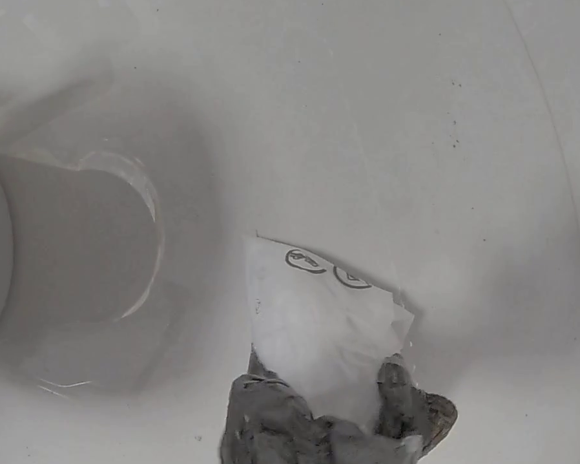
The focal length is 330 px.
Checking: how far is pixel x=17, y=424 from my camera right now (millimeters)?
211mm
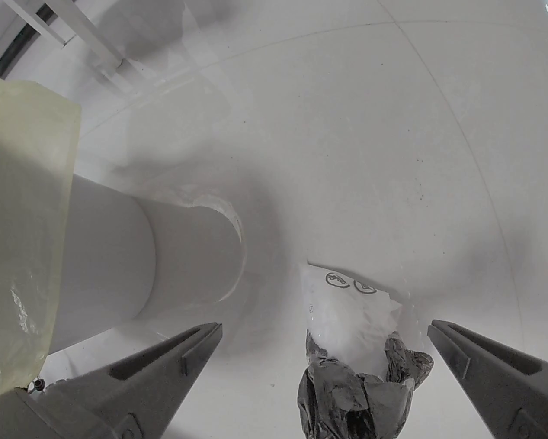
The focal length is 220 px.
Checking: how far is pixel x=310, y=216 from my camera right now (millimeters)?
246mm
